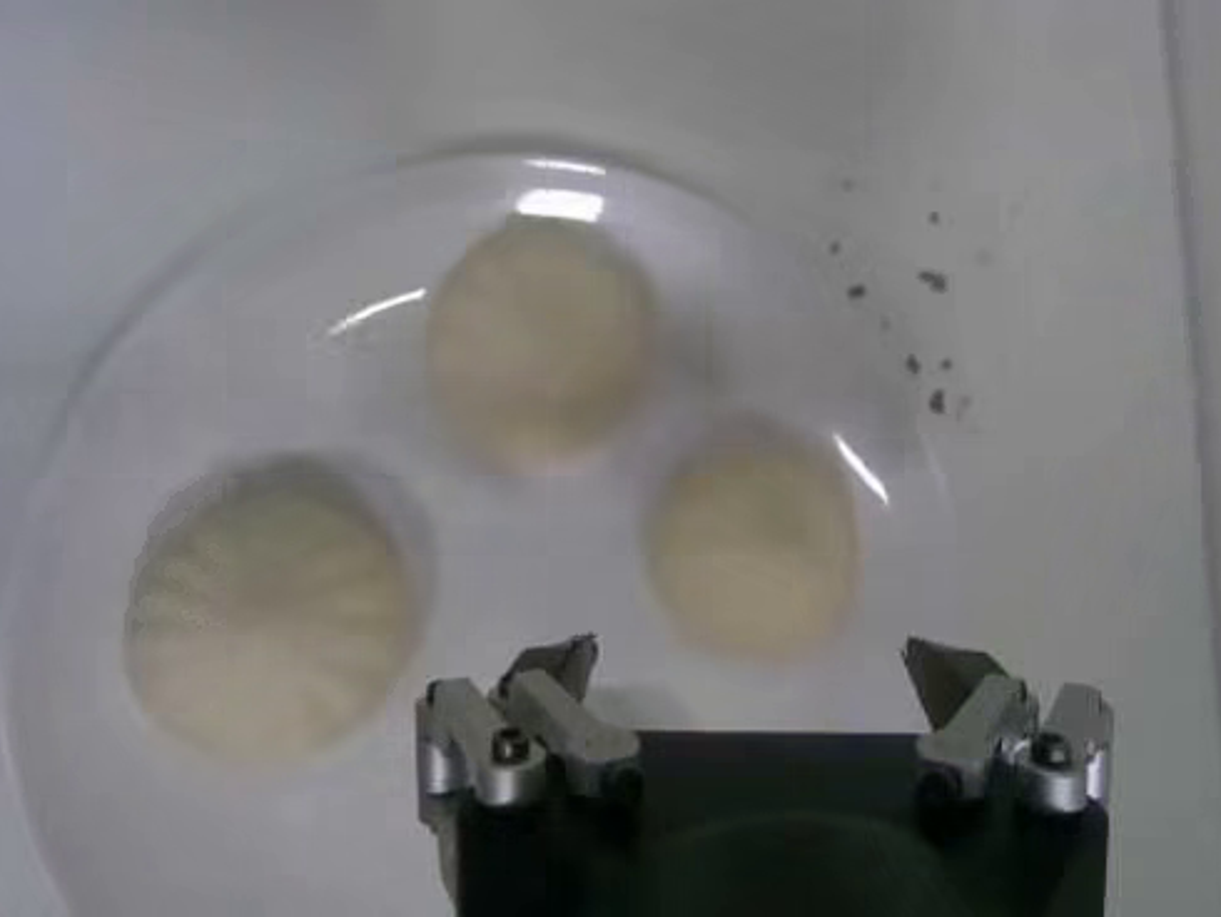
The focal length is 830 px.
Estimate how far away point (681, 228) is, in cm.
31.4
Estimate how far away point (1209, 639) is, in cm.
42.0
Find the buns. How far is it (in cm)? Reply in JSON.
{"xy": [756, 546], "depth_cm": 32.5}
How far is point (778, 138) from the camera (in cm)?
35.8
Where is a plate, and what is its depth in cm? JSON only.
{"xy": [80, 502], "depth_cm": 23.9}
